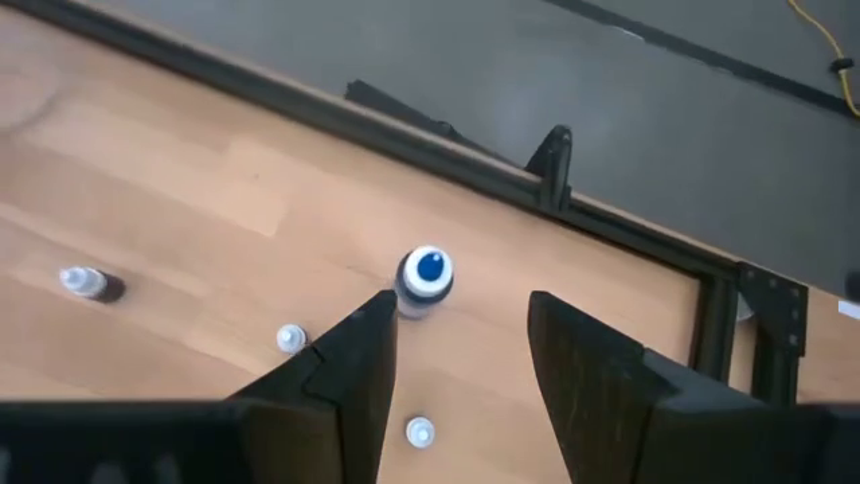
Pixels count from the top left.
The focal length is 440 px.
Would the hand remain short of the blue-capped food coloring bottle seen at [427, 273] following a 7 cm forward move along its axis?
yes
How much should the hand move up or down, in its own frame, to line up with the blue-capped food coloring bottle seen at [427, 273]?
down: 4.6 cm
